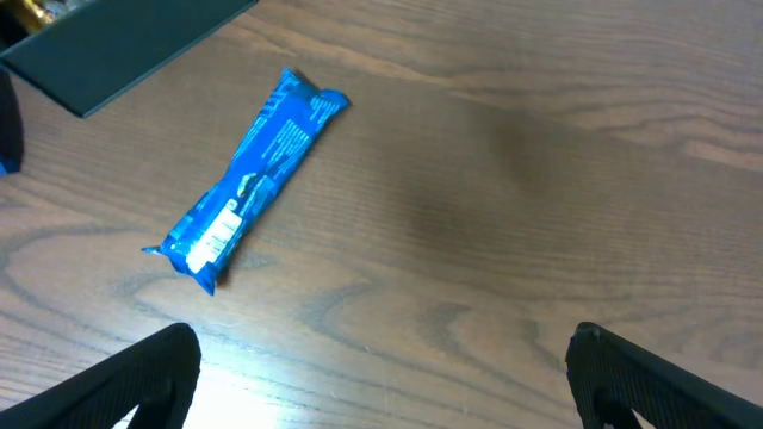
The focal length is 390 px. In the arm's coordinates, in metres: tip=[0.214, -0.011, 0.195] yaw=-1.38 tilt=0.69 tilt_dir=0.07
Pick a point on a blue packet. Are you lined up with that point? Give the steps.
Blue packet: pixel (199, 243)
Going straight down, the gripper lands at: (352, 327)
Gap right in the picture ≈ -0.108 m
Gap up in the picture ≈ 0.057 m
Picture right, in the arm's axes = (cos(yaw), sin(yaw)) = (cos(-1.38), sin(-1.38)) = (0.190, -0.982)
Picture up, in the arm's axes = (-sin(yaw), cos(yaw)) = (0.982, 0.190)
Move = gap right * picture right + gap up * picture up = -0.108 * (0.190, -0.982) + 0.057 * (0.982, 0.190) = (0.035, 0.117) m
Target = tip + move = (0.214, -0.011) + (0.035, 0.117) = (0.249, 0.106) m
Length of the move = sqrt(0.035^2 + 0.117^2) = 0.122 m
Lined up (within 0.02 m)? 0.122 >= 0.02, so no
